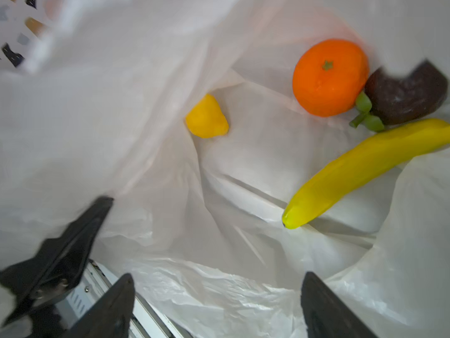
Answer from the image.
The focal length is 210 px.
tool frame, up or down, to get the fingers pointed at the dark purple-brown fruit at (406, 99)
The gripper should go up.

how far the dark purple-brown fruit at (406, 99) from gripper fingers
21.1cm, roughly.

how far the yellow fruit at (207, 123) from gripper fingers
19.4cm, roughly.

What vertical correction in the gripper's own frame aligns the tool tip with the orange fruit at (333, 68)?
It's 7.1cm up in the gripper's frame.

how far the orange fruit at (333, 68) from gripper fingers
20.5cm, roughly.

